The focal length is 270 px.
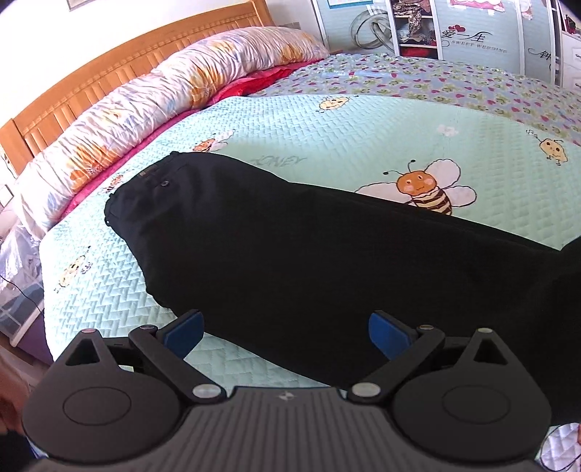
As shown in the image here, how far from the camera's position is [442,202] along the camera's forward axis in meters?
0.311

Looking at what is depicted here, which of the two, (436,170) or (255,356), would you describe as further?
(436,170)

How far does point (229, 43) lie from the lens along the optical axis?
0.863m

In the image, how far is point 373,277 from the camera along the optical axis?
0.803 feet

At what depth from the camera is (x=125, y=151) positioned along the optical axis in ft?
2.505

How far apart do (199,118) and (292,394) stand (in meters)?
0.977

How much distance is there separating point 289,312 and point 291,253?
6.8 centimetres

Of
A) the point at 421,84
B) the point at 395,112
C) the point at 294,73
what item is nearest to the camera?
the point at 395,112

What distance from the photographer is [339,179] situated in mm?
398

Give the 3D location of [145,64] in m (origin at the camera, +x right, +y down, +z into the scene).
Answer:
(-0.693, -0.891, 0.965)

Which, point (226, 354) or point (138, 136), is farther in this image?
point (138, 136)

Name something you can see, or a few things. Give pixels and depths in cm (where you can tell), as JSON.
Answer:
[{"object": "rolled floral quilt", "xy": [174, 90], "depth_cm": 78.1}, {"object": "mint bee-print bedspread", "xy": [363, 134], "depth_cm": 48.1}, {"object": "open wardrobe shelf", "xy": [414, 21]}]

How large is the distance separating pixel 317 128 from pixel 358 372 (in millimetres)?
503

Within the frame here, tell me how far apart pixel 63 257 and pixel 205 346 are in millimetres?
545

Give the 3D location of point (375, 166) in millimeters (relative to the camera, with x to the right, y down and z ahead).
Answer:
(141, -124, 398)

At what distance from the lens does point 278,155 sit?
19.84 inches

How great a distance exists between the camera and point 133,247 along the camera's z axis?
13.95 inches

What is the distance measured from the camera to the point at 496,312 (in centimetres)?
17.8
